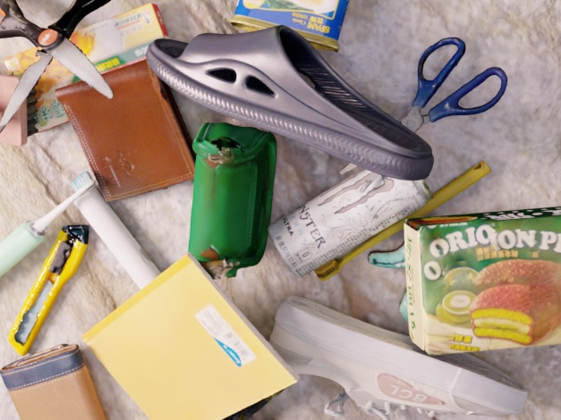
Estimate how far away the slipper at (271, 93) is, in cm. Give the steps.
Edges: (150, 44), (433, 154)
Physical size parallel to the image plane ≈ 26.0 cm
Size in pixels = √((433 − 150)² + (154 − 44)²) = 304 px
Focal length ≈ 820 px
Depth = focal length × physical size / size in pixels = 820 × 26.0 / 304 = 70.1 cm
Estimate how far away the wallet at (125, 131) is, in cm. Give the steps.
Edges: (105, 72), (154, 190)
Physical size parallel to the image plane ≈ 12.0 cm
Size in pixels = √((154 − 105)² + (190 − 72)²) = 128 px
Depth = focal length × physical size / size in pixels = 820 × 12.0 / 128 = 76.9 cm
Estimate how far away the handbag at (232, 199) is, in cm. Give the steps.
Edges: (236, 125), (229, 277)
Physical size parallel to the image plane ≈ 13.7 cm
Size in pixels = √((236 − 229)² + (277 − 125)²) = 152 px
Depth = focal length × physical size / size in pixels = 820 × 13.7 / 152 = 73.9 cm
